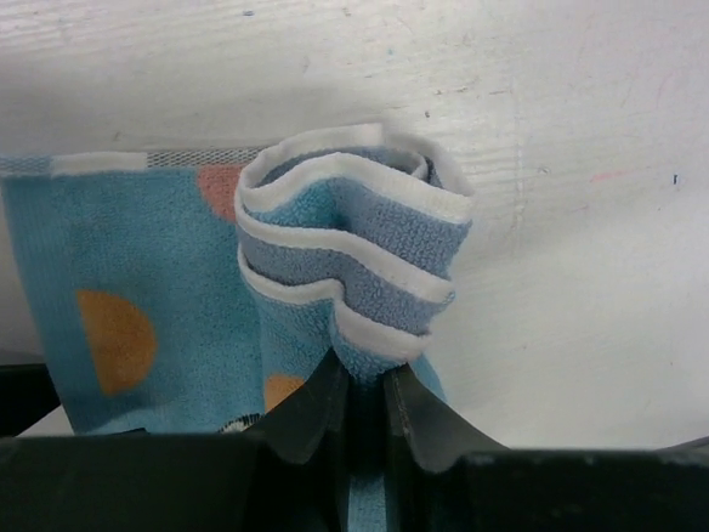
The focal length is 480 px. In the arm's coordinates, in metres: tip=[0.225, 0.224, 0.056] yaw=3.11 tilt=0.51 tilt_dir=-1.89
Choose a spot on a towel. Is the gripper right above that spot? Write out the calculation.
Towel: pixel (193, 279)
Where the gripper would land: (367, 356)
Error right in the image ≈ -0.058 m
Error up in the image ≈ 0.015 m
Image right, in the arm's axes = (cos(yaw), sin(yaw)) = (cos(3.11), sin(3.11)) = (-1.000, 0.032)
Image up, in the arm's axes = (-sin(yaw), cos(yaw)) = (-0.032, -1.000)
Move = error right * image right + error up * image up = -0.058 * (-1.000, 0.032) + 0.015 * (-0.032, -1.000) = (0.058, -0.017) m
Target = tip + move = (0.225, 0.224) + (0.058, -0.017) = (0.283, 0.207) m
Length of the move = sqrt(0.058^2 + (-0.017)^2) = 0.060 m
Lined up (within 0.02 m)? 0.060 >= 0.02, so no
